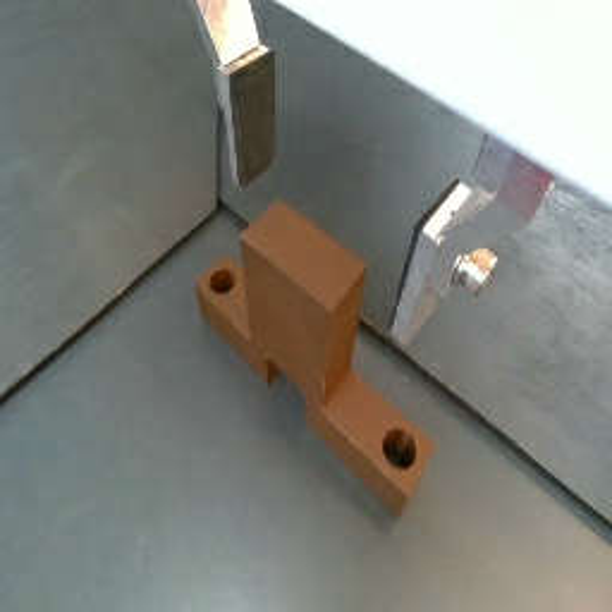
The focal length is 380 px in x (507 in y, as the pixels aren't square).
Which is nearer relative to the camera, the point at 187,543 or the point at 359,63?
the point at 187,543

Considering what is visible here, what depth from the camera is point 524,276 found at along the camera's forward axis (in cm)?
23.6

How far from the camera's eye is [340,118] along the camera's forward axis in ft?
0.96

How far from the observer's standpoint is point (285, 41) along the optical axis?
31.1 centimetres

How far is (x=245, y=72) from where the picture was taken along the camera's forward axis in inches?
5.83

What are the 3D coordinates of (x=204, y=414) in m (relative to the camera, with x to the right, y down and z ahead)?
(-0.064, 0.054, 0.256)

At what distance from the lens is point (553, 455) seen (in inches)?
8.96

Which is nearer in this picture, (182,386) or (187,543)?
(187,543)

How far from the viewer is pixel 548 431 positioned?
0.23 metres

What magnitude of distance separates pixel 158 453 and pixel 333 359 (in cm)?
12.7

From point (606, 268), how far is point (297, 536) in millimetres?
215

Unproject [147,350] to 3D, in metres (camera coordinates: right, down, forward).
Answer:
(-0.114, 0.023, 0.281)

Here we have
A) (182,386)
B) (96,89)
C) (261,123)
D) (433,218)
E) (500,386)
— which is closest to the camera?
(433,218)

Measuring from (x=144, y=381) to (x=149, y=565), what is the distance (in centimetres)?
9.4

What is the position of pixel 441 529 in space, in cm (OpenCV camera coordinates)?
(8.4, 9.8, 22.0)

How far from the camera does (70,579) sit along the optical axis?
20.6 centimetres

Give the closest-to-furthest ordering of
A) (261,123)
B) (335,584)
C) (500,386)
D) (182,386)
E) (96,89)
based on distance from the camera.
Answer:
(261,123), (335,584), (500,386), (182,386), (96,89)

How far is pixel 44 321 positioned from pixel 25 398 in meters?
0.04

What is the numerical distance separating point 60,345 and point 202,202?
0.14 m

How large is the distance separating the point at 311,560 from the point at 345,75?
0.26m

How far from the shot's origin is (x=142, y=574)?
0.681ft

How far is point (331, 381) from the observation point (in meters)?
0.21

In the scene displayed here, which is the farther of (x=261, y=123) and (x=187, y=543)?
(x=187, y=543)
